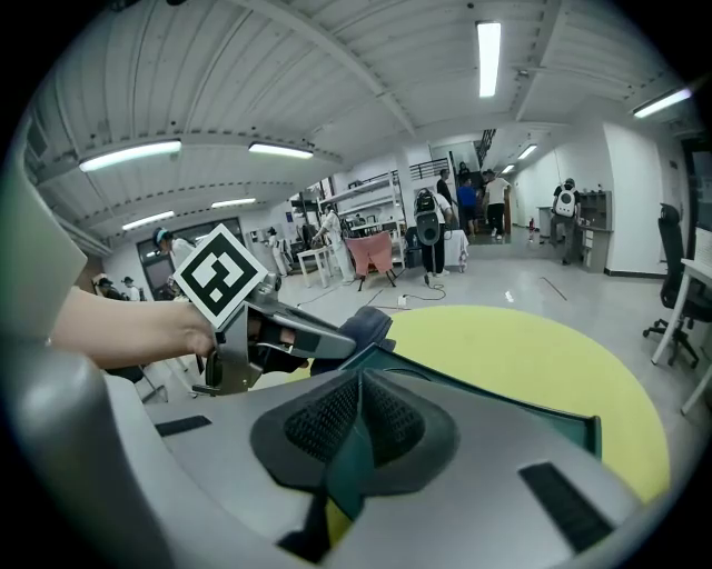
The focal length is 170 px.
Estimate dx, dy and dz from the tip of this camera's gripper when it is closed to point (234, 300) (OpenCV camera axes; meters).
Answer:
(-0.097, -0.043, 0.012)

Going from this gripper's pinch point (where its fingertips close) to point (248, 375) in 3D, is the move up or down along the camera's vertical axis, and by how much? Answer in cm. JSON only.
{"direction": "down", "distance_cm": 3.5}

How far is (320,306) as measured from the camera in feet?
8.322

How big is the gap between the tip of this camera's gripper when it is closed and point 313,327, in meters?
0.073

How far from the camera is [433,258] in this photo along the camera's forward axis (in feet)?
8.038

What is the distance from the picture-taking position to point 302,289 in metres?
3.579

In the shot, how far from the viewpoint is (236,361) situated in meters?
0.128

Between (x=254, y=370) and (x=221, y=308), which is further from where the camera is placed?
(x=254, y=370)

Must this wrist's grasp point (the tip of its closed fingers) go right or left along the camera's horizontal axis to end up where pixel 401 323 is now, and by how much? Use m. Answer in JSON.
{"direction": "right", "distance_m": 0.102}

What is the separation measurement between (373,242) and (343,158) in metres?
2.991

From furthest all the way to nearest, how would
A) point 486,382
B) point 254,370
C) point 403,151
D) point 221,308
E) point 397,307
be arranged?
point 403,151 → point 397,307 → point 486,382 → point 254,370 → point 221,308

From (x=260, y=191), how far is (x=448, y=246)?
5197 millimetres

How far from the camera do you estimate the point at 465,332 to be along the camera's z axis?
0.309 meters

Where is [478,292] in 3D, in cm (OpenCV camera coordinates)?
(146.4, 5.5, 185.0)

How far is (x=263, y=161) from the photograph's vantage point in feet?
9.048

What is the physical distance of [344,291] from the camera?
9.552 ft

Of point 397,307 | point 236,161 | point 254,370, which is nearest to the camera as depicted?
point 254,370

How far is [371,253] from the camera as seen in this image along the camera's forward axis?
2357 millimetres

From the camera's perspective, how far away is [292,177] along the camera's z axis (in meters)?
3.880

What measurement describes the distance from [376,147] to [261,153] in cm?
244.5

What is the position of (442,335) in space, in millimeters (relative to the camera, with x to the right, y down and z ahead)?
(168, 97, 323)

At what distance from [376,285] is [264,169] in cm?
368.3

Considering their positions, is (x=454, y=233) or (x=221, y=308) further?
(x=454, y=233)

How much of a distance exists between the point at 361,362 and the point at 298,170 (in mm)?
4871

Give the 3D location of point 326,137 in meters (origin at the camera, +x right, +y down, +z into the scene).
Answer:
(-0.668, -2.914, 2.563)

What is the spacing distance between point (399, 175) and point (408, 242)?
153.5cm

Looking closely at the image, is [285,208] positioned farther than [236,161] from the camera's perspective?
Yes
